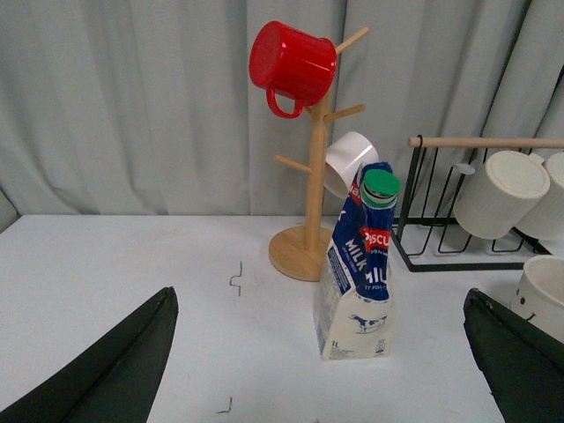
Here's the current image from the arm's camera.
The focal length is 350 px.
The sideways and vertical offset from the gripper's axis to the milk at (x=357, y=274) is 6 centimetres right and 13 centimetres down.
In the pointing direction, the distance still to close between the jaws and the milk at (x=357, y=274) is 17 centimetres.
